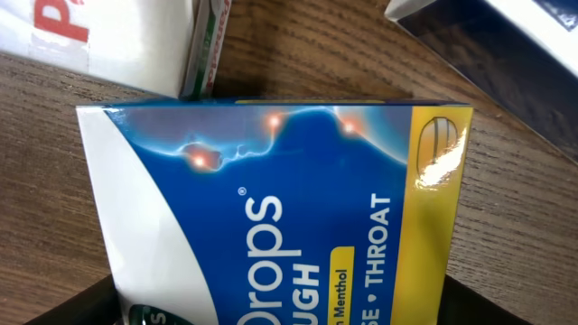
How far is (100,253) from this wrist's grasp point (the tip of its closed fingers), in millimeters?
62

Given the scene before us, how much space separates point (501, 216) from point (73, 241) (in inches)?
5.55

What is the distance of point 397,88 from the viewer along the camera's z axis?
0.278ft

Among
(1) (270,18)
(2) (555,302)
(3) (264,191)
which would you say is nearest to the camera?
(3) (264,191)

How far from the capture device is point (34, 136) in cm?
8.7

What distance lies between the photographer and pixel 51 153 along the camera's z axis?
8.8cm

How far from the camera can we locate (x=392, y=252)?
6.3 cm

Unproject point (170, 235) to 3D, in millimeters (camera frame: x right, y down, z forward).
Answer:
(-24, 15, 61)

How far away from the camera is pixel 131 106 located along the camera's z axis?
0.06m

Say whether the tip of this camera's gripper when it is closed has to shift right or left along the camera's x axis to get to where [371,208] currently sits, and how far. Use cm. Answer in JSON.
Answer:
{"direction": "right", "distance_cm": 1.8}

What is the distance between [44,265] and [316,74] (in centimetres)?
10.9

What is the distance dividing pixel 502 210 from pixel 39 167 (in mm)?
147

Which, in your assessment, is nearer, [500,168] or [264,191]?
[264,191]

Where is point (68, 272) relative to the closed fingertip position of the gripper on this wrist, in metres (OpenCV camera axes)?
(-0.074, 0.003, 0.004)

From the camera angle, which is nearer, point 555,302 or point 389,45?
point 389,45

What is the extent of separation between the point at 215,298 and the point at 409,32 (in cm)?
8.3

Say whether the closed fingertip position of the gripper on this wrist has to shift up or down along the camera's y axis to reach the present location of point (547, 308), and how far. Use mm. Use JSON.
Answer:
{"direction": "down", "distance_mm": 18}

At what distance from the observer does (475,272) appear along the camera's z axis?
0.328 ft

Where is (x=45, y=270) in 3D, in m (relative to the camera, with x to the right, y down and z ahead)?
(-0.082, 0.037, 0.098)

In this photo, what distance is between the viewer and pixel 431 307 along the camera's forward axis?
67mm

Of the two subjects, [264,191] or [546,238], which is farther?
[546,238]

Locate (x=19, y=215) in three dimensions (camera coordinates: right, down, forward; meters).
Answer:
(-0.086, 0.017, 0.093)

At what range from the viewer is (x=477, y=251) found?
9.8 centimetres

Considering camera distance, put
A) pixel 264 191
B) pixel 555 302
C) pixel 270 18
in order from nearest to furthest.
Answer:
pixel 264 191 < pixel 270 18 < pixel 555 302

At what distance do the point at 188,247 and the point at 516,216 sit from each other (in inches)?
4.00

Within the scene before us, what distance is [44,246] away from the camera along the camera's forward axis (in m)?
0.10
